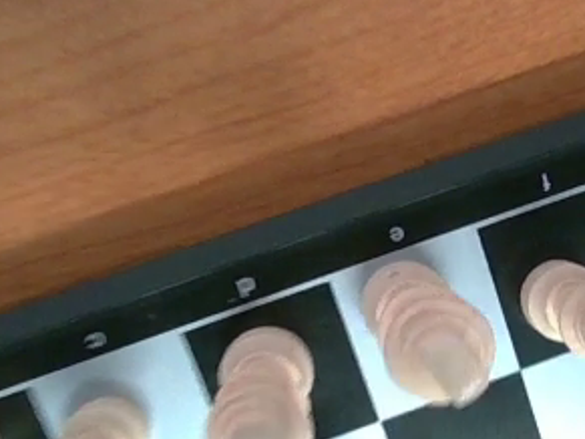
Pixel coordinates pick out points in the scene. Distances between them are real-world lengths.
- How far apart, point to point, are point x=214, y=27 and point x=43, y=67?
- My estimate is 3.6 cm.
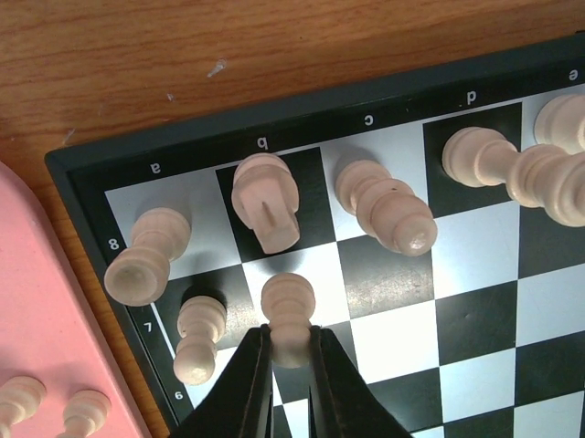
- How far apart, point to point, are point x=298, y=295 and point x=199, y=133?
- My estimate is 5.4 cm.
